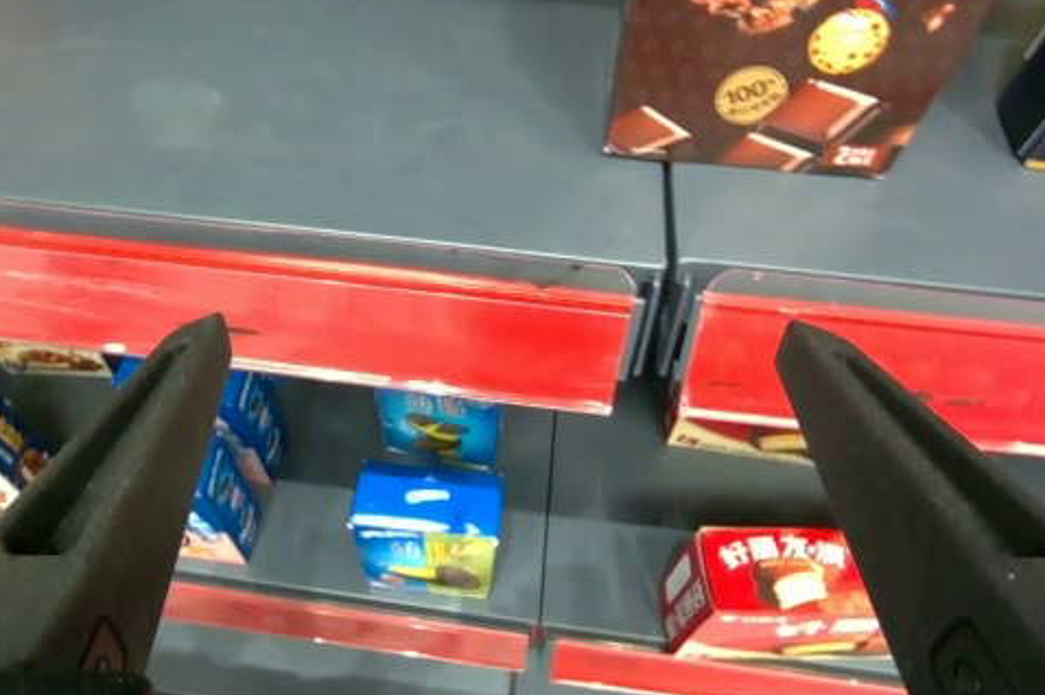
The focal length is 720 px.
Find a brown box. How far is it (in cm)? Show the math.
Pixel: (779, 57)
Endpoints: (615, 73), (949, 73)
Span in the image = 949 - 615 = 334 px
Physical span ≈ 9.1 cm
Depth = focal length * physical span / span in the image = 720 * 9.1 / 334 = 19.6 cm
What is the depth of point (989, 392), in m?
0.210
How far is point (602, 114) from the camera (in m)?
0.249
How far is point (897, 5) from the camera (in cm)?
18.4
